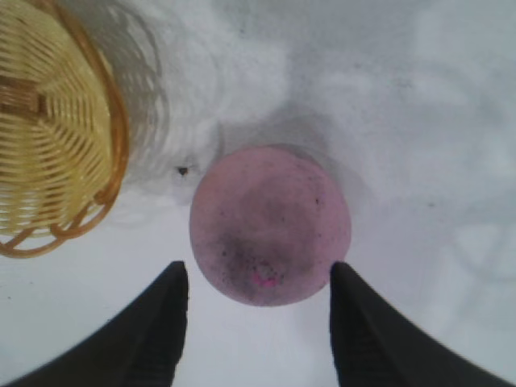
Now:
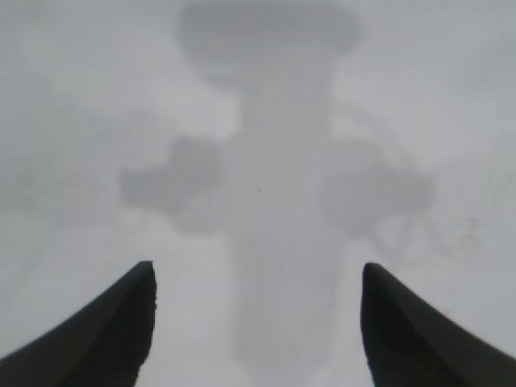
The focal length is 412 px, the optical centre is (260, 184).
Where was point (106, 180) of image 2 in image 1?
[426, 76]
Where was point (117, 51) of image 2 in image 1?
out of view
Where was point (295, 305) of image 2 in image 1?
out of view
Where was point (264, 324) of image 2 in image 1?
out of view
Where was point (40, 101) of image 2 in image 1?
out of view
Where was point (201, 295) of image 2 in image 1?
[474, 265]
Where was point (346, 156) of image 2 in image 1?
out of view
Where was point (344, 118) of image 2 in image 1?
out of view
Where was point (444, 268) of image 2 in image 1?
out of view
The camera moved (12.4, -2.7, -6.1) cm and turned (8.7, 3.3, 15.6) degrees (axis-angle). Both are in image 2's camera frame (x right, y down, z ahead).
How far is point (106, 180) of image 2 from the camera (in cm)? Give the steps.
Match in image 1: (426, 76)
Lens distortion: small
With the camera's turn undone = (426, 76) rotated by (-8.7, -3.3, -15.6) degrees = (369, 106)
Disparity in x = 369 - 106 = 263 px
Pixels from centre = 369 - 260 = 109 px
Depth = (focal length * move right - pixels from centre * move ahead) / disparity = (412 * 12.4 - 109 * (-6.1)) / 263 = (5108.8 - (-664.9)) / 263 = 5773.7 / 263 = 22.0 cm
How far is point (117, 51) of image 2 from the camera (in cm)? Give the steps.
Match in image 1: out of view, so can't triangulate
Depth: about 20.6 cm
